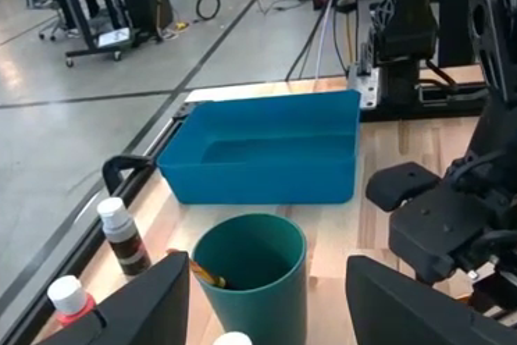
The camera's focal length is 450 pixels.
**Question:** How far away is the teal cup seen at (249, 251) from the hand's fingertips? Use inches. Answer in JSON.
**Answer:** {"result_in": 10.5}

